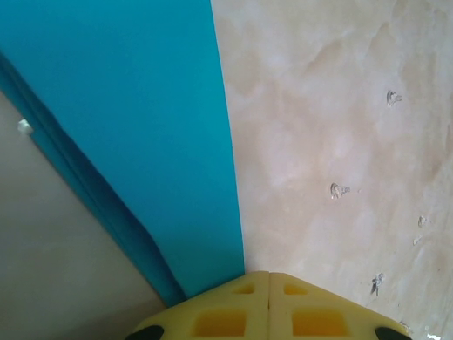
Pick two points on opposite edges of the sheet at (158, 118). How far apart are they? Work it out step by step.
Real size ≈ 4.0 cm
Opposite edges: (32, 136), (227, 109)
Size in pixels = √((227 - 32)² + (136 - 109)²) = 197 px
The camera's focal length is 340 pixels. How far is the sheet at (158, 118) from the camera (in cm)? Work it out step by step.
Depth = focal length · real size / size in pixels = 340 · 4.0 / 197 = 6.9 cm
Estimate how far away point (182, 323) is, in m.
0.065
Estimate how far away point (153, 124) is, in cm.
7.0
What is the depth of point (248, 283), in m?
0.083
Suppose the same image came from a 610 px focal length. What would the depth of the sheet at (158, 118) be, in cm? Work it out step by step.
Depth = focal length · real size / size in pixels = 610 · 4.0 / 197 = 12.4 cm
